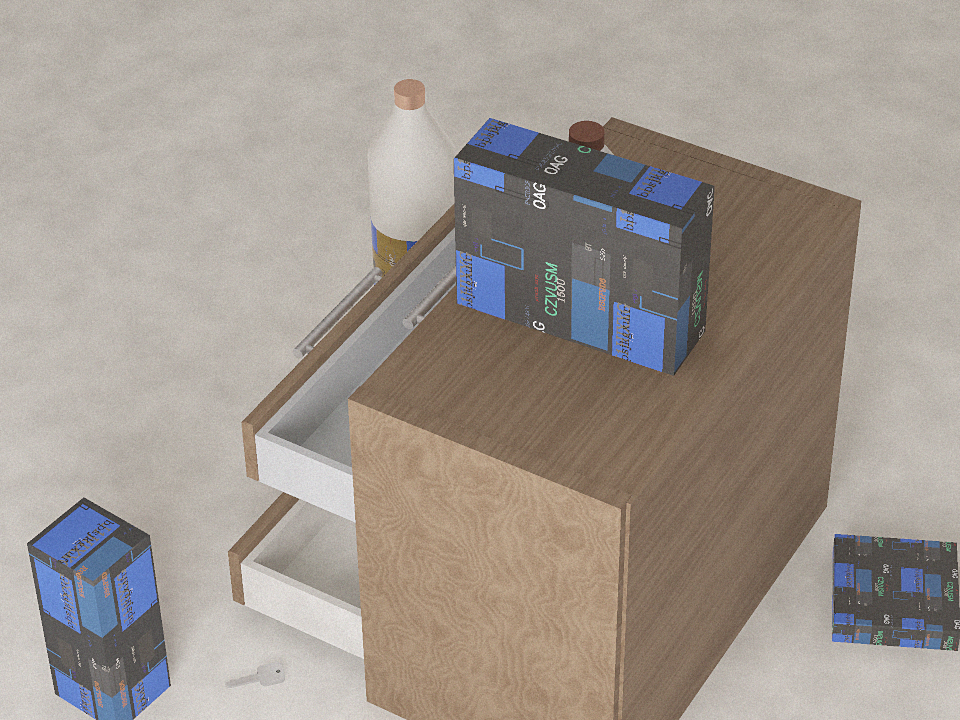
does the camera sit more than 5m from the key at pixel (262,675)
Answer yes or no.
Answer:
no
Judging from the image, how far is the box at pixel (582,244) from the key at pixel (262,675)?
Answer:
About 0.55m, straight-line.
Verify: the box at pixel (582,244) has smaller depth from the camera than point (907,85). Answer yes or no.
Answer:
yes
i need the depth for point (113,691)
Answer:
It's roughly 2.19m from the lens.
